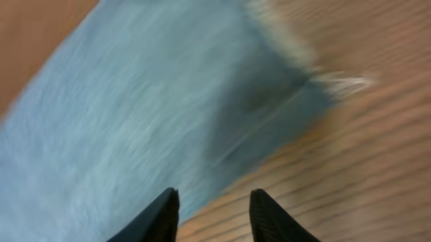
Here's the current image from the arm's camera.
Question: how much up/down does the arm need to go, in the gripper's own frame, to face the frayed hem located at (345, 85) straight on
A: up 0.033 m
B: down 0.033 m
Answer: A

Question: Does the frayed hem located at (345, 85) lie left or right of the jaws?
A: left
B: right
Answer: B

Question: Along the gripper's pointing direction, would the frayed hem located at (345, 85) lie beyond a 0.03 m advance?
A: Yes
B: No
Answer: A

